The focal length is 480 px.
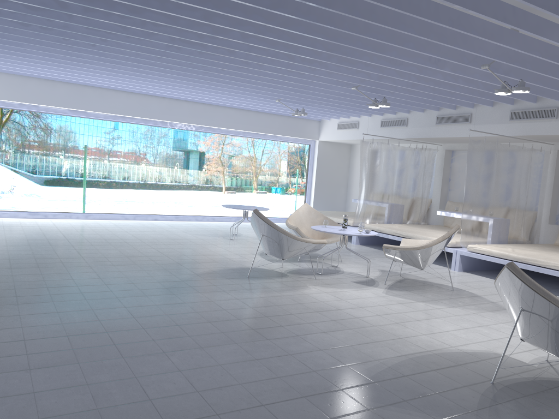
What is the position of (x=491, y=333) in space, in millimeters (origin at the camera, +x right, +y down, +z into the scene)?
(1754, 1022, 4003)

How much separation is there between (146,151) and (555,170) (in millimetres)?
8258

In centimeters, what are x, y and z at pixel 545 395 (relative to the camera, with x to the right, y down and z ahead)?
(157, 110, 286)

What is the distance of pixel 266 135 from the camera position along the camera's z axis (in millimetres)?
10870

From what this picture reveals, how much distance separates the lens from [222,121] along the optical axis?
10149mm

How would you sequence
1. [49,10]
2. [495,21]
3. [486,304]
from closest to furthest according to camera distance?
1. [495,21]
2. [49,10]
3. [486,304]

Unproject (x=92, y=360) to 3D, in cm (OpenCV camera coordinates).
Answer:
(-109, 88, 283)

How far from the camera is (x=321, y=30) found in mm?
4513

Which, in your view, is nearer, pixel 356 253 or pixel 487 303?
pixel 487 303

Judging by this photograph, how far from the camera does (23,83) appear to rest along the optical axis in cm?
822

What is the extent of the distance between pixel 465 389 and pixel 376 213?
20.2ft

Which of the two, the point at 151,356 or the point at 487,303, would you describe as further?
the point at 487,303

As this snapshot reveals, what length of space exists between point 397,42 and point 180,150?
7.85 m

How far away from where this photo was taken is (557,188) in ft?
25.4

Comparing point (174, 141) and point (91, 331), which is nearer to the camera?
point (91, 331)

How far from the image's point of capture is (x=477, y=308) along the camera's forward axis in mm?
4784

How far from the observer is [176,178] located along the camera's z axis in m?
11.6

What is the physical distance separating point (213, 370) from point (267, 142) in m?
10.3

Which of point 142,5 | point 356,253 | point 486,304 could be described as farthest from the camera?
point 356,253

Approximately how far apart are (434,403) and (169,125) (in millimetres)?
8191

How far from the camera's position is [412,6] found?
3.67 metres

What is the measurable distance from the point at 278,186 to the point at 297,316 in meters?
9.19

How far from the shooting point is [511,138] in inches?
301
